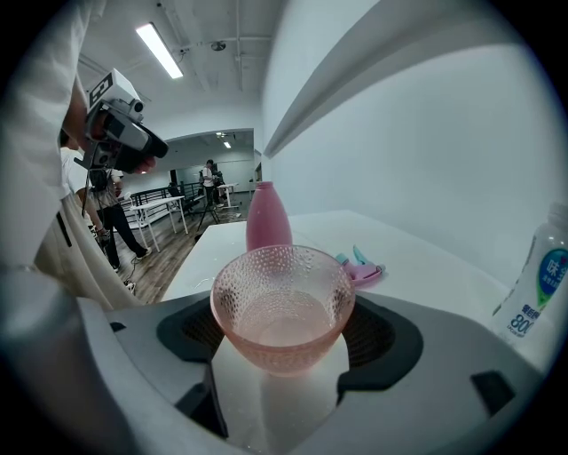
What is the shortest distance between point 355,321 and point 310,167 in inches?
45.24

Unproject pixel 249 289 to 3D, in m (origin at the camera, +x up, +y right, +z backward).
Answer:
(-0.045, -0.022, -0.089)

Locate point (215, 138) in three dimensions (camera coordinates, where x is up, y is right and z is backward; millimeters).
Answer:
(3171, -2348, -4089)

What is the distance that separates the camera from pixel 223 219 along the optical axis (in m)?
3.275

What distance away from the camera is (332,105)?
618mm

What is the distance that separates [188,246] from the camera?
6.395 ft

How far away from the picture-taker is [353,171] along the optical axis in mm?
581

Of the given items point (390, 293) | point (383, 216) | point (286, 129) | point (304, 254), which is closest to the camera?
point (304, 254)

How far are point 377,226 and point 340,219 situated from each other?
0.133 m

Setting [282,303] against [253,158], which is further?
[253,158]

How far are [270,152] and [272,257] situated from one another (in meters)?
3.097

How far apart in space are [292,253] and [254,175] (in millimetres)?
5172

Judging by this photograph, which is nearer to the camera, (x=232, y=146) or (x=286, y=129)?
(x=286, y=129)

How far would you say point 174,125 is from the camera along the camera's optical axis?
7.464ft

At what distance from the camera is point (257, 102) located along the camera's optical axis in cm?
259.9

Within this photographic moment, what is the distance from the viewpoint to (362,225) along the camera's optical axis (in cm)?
40.4

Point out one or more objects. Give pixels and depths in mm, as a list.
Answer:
- pink narrow-necked container (267,219): 196 mm
- dimpled pink cup (282,306): 95 mm

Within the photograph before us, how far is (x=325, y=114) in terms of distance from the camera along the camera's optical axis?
2.326 feet
